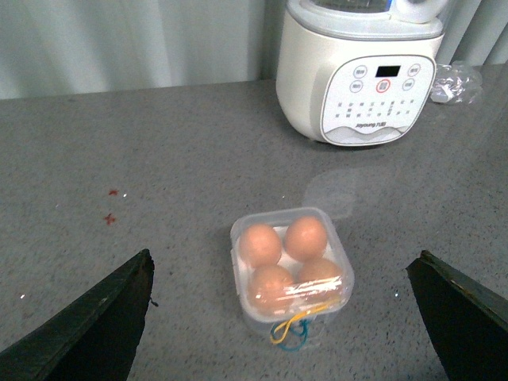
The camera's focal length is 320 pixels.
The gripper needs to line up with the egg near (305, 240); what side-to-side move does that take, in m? 0.041 to the right
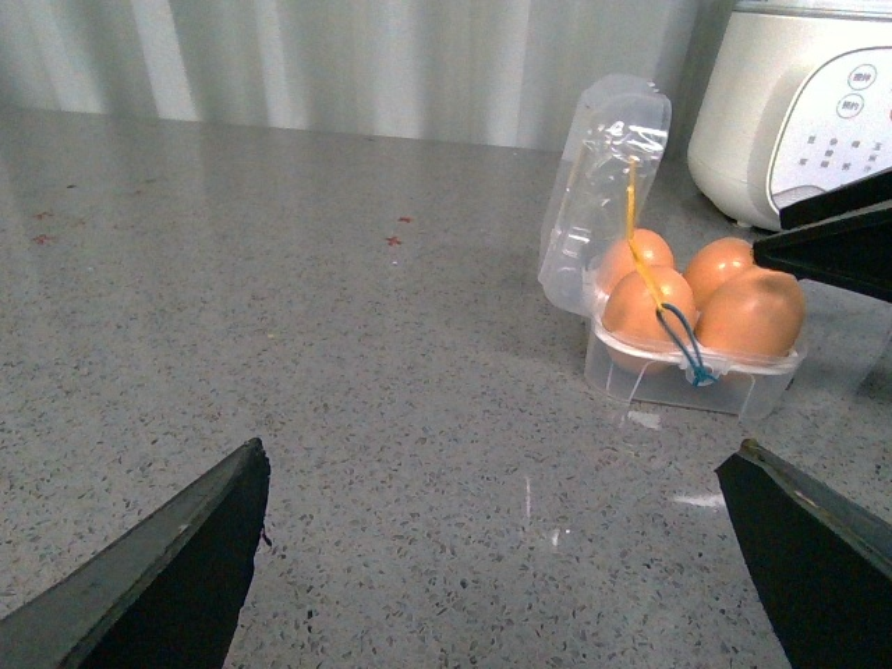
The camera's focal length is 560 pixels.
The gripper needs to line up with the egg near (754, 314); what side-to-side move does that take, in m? 0.131 to the right
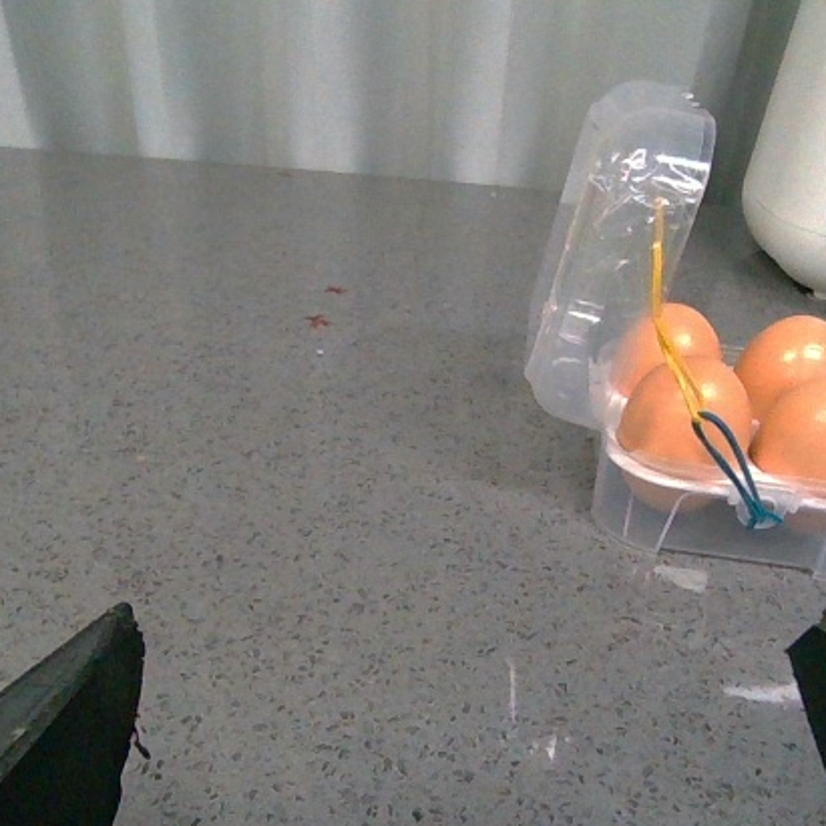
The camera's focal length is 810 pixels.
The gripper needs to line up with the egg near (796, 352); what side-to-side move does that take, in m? 0.138 to the right
